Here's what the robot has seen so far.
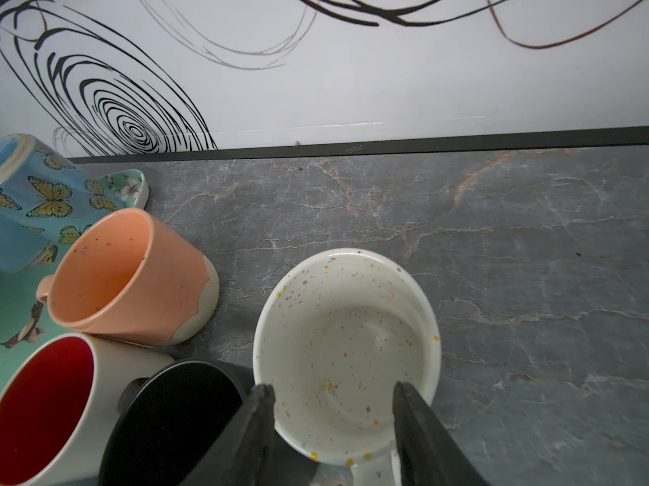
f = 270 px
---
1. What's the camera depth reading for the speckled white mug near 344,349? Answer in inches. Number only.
8.4
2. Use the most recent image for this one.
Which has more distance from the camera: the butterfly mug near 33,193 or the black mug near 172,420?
butterfly mug
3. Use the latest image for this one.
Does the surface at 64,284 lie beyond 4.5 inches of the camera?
Yes
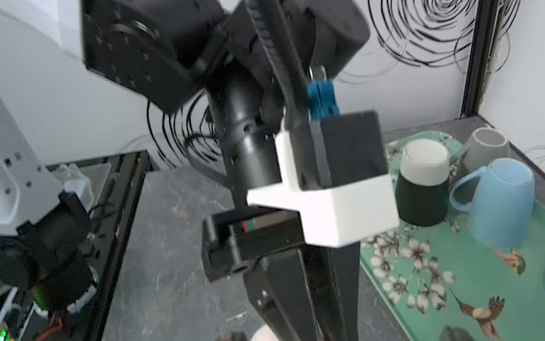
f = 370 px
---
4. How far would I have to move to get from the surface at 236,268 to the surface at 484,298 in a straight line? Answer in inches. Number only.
15.6
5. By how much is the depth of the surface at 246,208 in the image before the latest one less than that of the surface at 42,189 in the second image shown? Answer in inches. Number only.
5.6
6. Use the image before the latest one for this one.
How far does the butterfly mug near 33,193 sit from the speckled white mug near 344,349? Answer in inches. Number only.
13.9
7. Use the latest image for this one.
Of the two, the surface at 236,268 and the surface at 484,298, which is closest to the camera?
surface at 236,268
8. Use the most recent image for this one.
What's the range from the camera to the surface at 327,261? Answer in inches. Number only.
8.1
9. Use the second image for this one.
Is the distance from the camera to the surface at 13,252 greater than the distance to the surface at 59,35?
Yes
